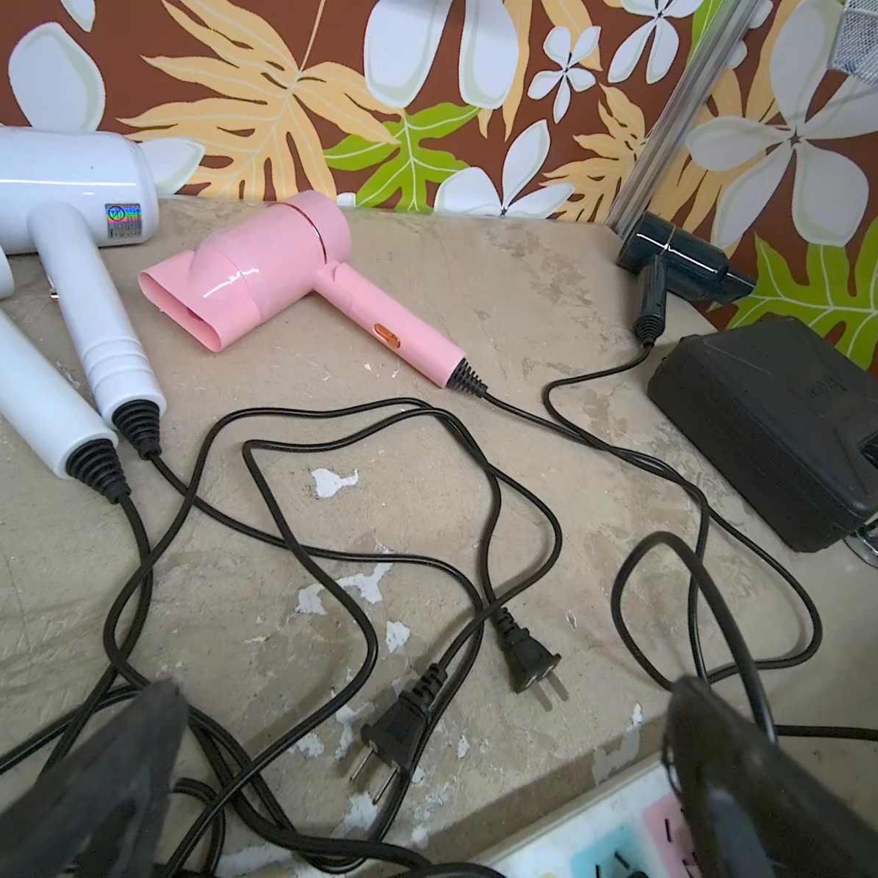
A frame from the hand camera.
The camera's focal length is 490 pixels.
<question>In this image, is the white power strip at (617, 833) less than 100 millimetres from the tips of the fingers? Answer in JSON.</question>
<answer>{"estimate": false}</answer>
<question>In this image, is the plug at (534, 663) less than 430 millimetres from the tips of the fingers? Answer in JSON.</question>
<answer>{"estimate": true}</answer>
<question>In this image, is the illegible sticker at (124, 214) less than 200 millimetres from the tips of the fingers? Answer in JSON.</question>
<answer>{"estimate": false}</answer>
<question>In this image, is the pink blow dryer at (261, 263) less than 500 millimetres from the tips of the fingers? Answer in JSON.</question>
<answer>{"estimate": true}</answer>
